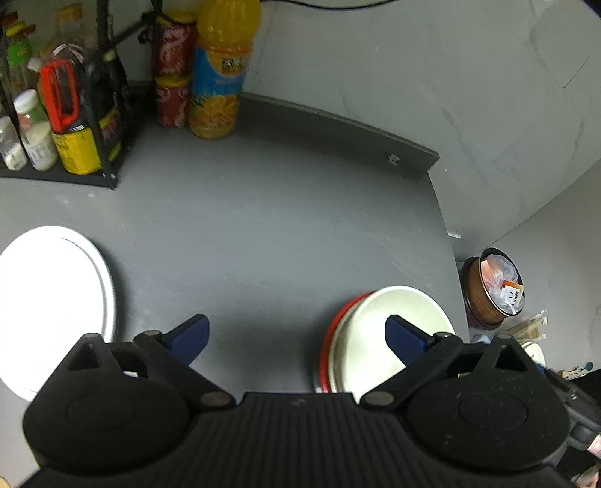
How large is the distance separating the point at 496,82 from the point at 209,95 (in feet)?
1.649

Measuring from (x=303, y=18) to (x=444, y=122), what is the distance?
33.5 cm

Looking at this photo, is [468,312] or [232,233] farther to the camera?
[468,312]

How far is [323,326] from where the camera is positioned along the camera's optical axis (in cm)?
33.0

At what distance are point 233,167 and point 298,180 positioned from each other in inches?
4.04

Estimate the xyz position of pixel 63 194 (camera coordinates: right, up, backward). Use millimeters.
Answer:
(-340, 82, -292)

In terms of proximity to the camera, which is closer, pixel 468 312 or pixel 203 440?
pixel 203 440

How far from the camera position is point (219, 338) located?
0.287 metres

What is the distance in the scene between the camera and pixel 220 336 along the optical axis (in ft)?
0.947

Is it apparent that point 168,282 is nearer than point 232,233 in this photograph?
Yes

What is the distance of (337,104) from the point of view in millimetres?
447

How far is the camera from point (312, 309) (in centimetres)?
33.5

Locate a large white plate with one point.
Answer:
[53,300]

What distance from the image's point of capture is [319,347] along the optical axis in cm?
31.6

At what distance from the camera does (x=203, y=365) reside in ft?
0.880

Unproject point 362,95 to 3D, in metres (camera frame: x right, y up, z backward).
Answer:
(0.114, 0.272, -0.427)

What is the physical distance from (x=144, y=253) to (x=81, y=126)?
0.598ft

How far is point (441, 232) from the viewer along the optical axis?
48.0 cm
